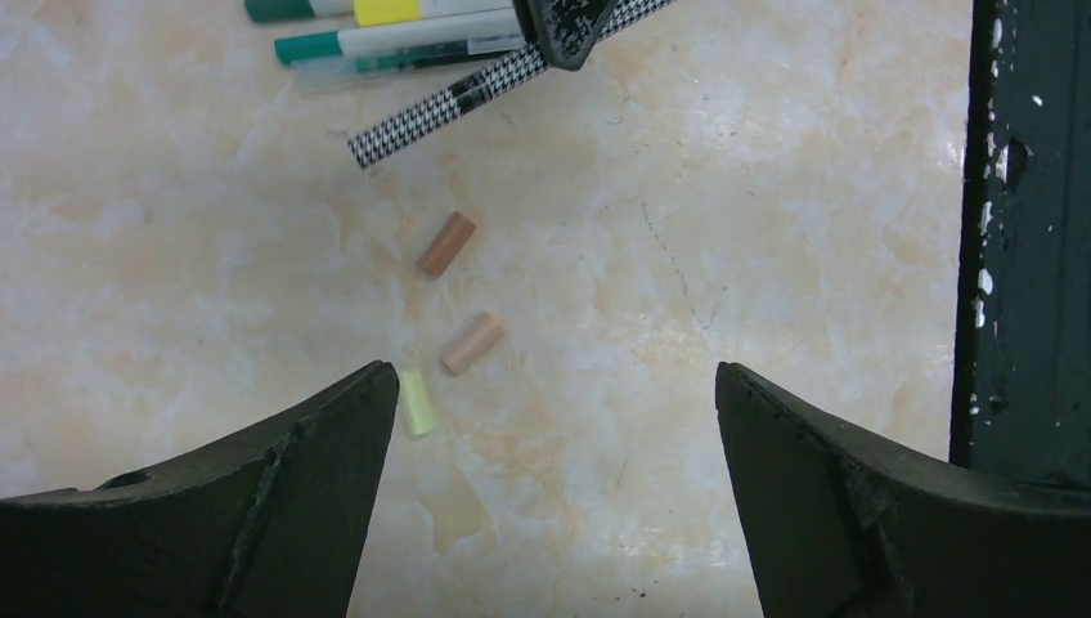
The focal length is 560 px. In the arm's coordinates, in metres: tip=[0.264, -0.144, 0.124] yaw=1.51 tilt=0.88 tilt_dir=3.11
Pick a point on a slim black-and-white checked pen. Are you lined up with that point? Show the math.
Slim black-and-white checked pen: at (520, 65)
Going straight down, the gripper lands at: (560, 352)
Gap right in the picture ≈ -0.012 m
Gap up in the picture ≈ 0.092 m
Picture right, in the arm's axes = (cos(yaw), sin(yaw)) = (cos(1.51), sin(1.51)) = (0.061, 0.998)
Picture up, in the arm's axes = (-sin(yaw), cos(yaw)) = (-0.998, 0.061)
Move = gap right * picture right + gap up * picture up = -0.012 * (0.061, 0.998) + 0.092 * (-0.998, 0.061) = (-0.093, -0.006) m
Goal = tip + move = (0.264, -0.144) + (-0.093, -0.006) = (0.171, -0.150) m
Length of the move = sqrt((-0.093)^2 + (-0.006)^2) = 0.093 m
Lined up (within 0.02 m)? 0.093 >= 0.02, so no
